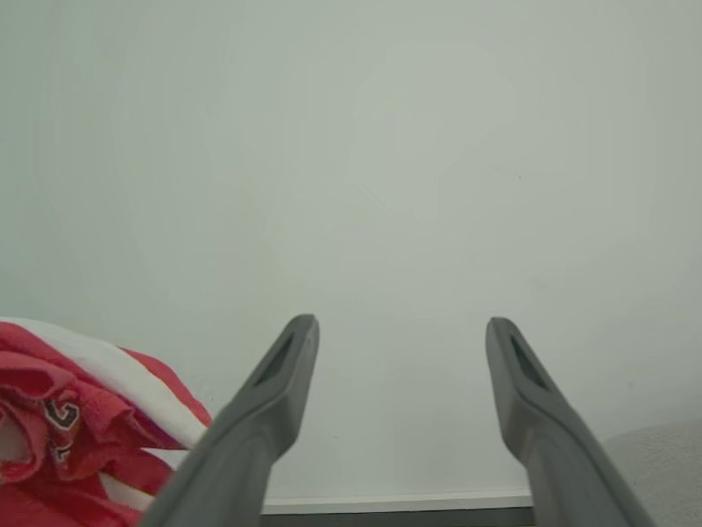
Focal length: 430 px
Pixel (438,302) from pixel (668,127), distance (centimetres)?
39.2 cm
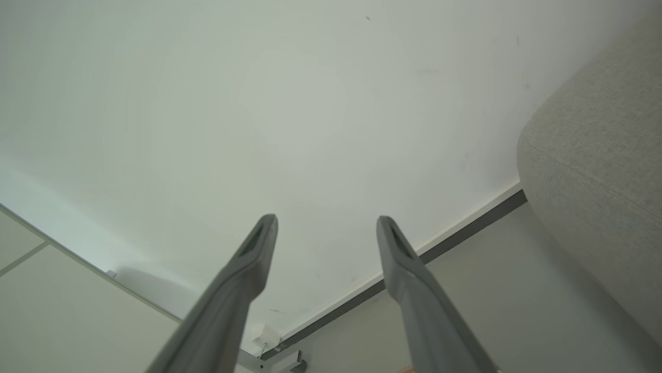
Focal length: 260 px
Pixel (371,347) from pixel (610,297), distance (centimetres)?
56.7 cm
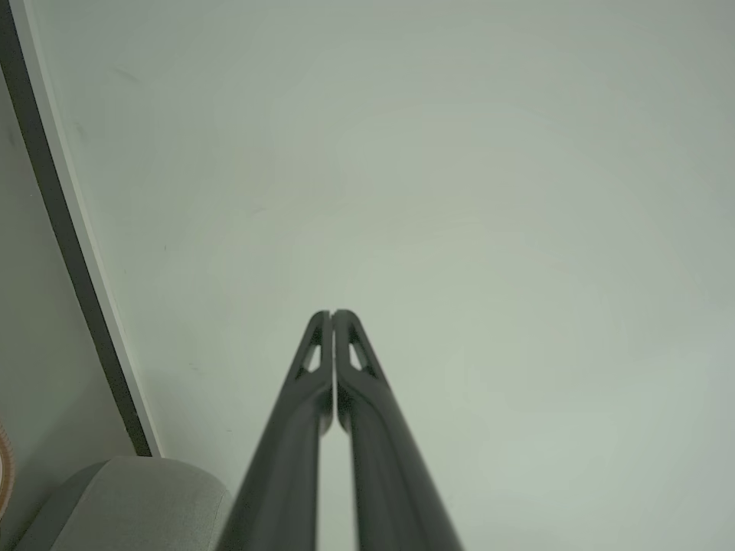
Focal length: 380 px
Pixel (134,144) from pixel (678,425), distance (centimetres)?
131.7 cm
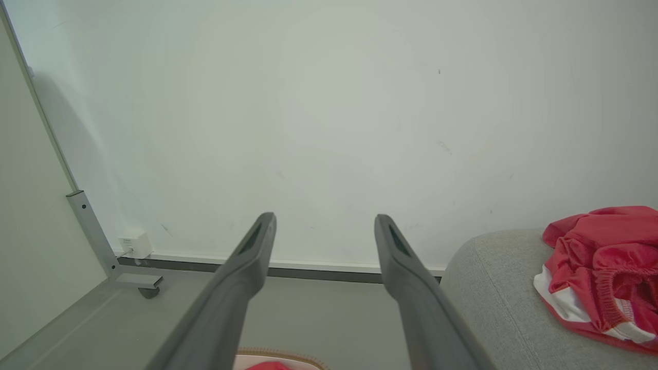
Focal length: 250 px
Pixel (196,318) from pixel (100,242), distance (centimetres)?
99.4 cm
